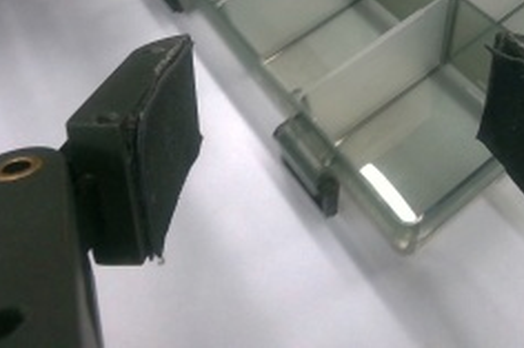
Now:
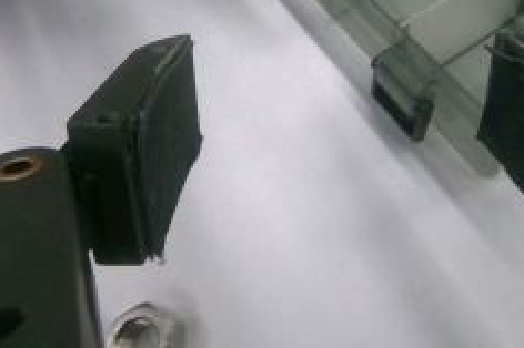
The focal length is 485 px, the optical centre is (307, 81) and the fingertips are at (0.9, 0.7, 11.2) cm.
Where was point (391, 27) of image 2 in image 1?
[286, 99]
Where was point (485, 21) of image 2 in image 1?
[407, 71]
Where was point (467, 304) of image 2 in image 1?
out of view
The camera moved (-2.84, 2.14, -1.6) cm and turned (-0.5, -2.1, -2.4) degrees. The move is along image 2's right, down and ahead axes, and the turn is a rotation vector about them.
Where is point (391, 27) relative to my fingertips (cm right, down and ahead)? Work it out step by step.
Same point in image 1: (286, 99)
Lens distortion: small
With the camera's turn undone = (286, 99) rotated by (0.5, 2.1, 2.4) degrees = (303, 94)
Disparity in x = 303 - 391 = -88 px
Pixels from centre = 303 - 307 = -4 px
Depth = (focal length * move right - pixels from centre * move ahead) / disparity = (485 * (-2.84) - (-4) * (-1.6)) / (-88) = (-1377.4 - 6.4) / (-88) = -1383.8 / (-88) = 15.7 cm
Right of the camera = (x - centre x) * depth / focal length = (391 - 307) * 15.7 / 485 = 2.7 cm
Down from the camera = (y - centre y) * depth / focal length = (27 - 81) * 15.7 / 485 = -1.7 cm
Offset = (right, down, depth) - fingertips = (2.7, -1.7, 15.7) - (0.9, 0.7, 11.2) = (1.8, -2.4, 4.5) cm
Between the fingers? no
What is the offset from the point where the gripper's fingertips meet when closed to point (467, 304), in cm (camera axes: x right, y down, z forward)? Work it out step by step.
Same point in image 1: out of view, so can't triangulate
Estimated depth: about 14.9 cm
Right of the camera = (x - centre x) * depth / focal length = (467 - 307) * 14.9 / 485 = 4.9 cm
Down from the camera = (y - centre y) * depth / focal length = (304 - 81) * 14.9 / 485 = 6.9 cm
Offset = (right, down, depth) - fingertips = (4.9, 6.9, 14.9) - (0.9, 0.7, 11.2) = (4.0, 6.2, 3.7) cm
Between the fingers? no
